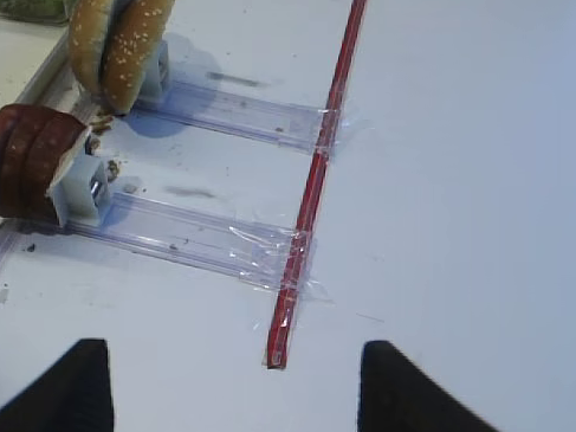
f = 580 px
axial distance tip to the sesame bun halves - 24.9 centimeters
the sesame bun halves L/R of the fingertips - left
the sesame bun halves up/down offset (gripper frame) - up: 5.4 centimeters
fingertip approach offset of the spare meat patties - 19.0 centimeters
the spare meat patties lateral side vs the fingertips - left
